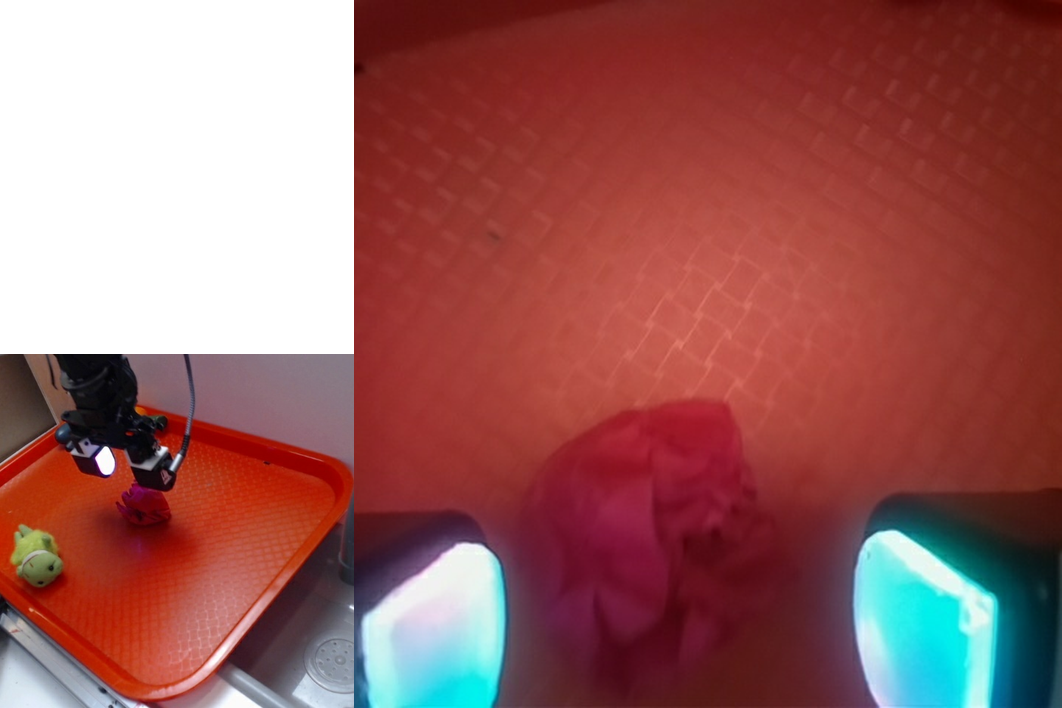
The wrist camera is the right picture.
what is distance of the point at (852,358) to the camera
5.1 in
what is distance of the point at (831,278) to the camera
5.2 in
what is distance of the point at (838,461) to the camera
5.0 in
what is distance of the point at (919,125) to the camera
5.5 in
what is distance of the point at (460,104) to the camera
5.0 in
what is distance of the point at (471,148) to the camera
5.0 in
